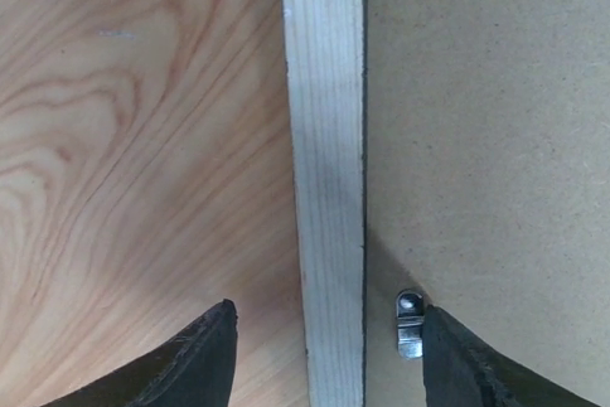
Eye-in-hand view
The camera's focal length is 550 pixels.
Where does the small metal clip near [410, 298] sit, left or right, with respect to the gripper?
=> Right.
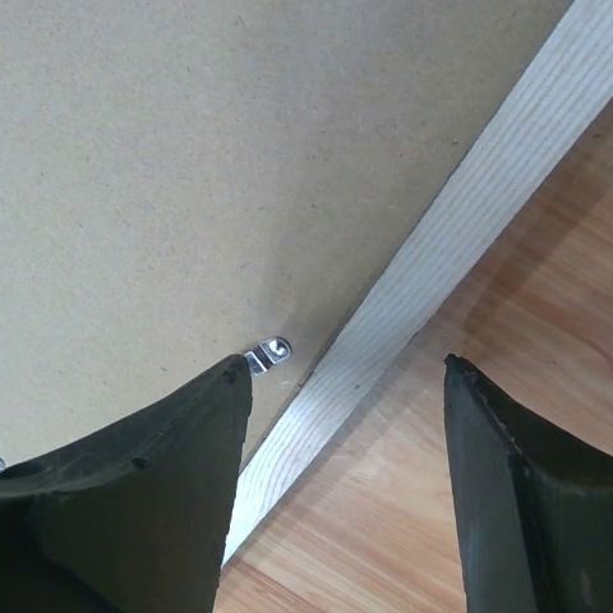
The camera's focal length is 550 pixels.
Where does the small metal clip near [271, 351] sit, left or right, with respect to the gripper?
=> Left.
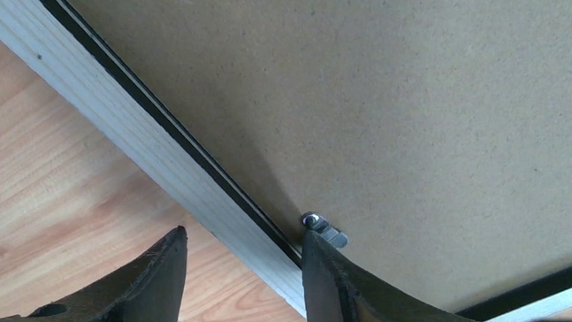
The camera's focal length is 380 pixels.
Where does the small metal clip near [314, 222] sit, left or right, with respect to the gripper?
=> Right.
